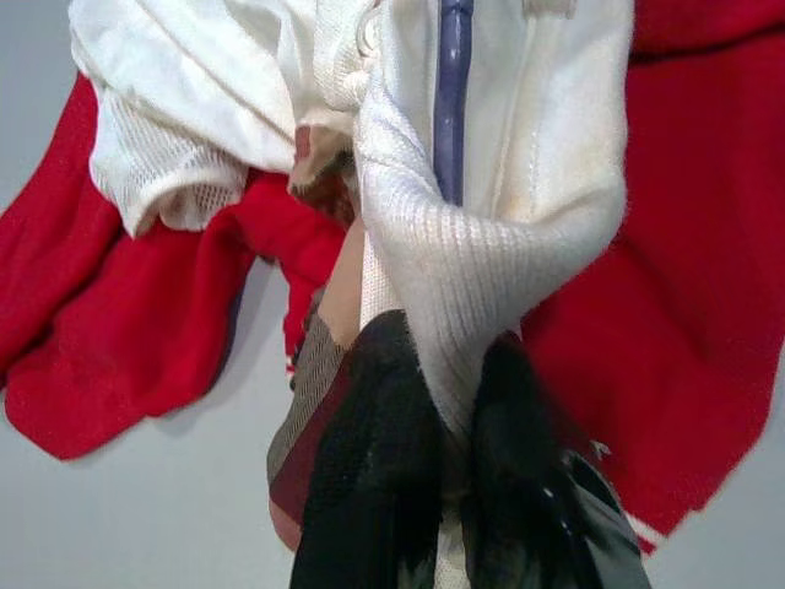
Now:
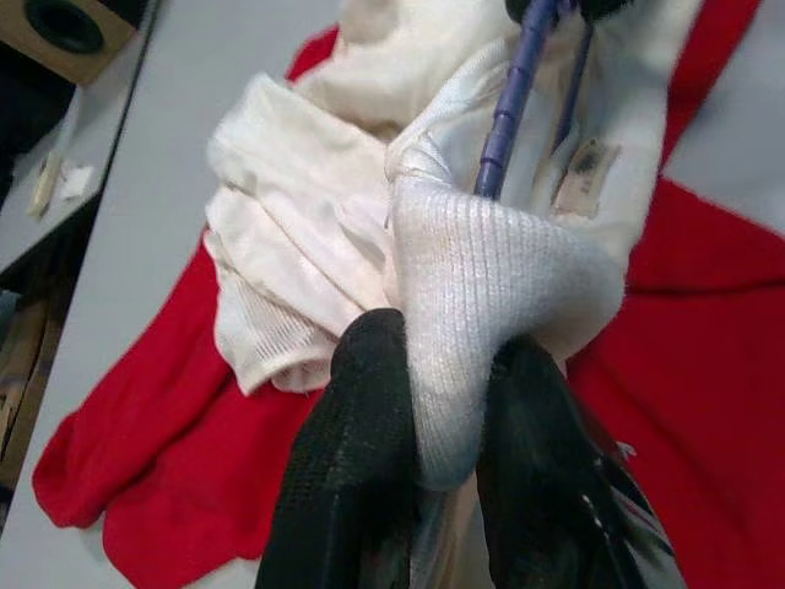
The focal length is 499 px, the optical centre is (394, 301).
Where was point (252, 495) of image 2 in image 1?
[151, 349]
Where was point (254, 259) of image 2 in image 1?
[123, 61]
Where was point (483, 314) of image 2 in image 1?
moved
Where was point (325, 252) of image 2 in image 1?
[208, 43]
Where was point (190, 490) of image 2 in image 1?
[87, 350]
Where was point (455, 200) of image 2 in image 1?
moved
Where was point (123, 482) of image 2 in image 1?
[19, 350]
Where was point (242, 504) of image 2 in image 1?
[141, 360]
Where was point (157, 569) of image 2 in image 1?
[67, 436]
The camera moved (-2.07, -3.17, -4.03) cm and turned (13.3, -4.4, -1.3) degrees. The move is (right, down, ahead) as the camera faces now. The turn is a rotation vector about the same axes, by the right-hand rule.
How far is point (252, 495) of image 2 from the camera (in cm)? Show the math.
In image 1: (151, 349)
Lens distortion: small
With the camera's turn undone = (151, 349) rotated by (-13.3, 4.4, 1.3) degrees = (184, 462)
Shift in x = 184 - 252 = -68 px
Pixels from centre = 184 - 394 = -210 px
Depth = (focal length * move right - pixels from centre * move ahead) / shift = (499 * (-2.07) - (-210) * (-4.03)) / (-68) = (-1032.93 - 846.3) / (-68) = -1879.23 / (-68) = 27.6 cm
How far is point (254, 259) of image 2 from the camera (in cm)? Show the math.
In image 1: (123, 61)
Lens distortion: small
With the camera's turn undone = (123, 61) rotated by (-13.3, 4.4, 1.3) degrees = (193, 192)
Shift in y = 192 - 259 = -67 px
Pixels from centre = 192 - 301 = -109 px
Depth = (focal length * move down - pixels from centre * move ahead) / shift = (499 * (-3.17) - (-109) * (-4.03)) / (-67) = (-1581.83 - 439.27) / (-67) = -2021.1 / (-67) = 30.2 cm
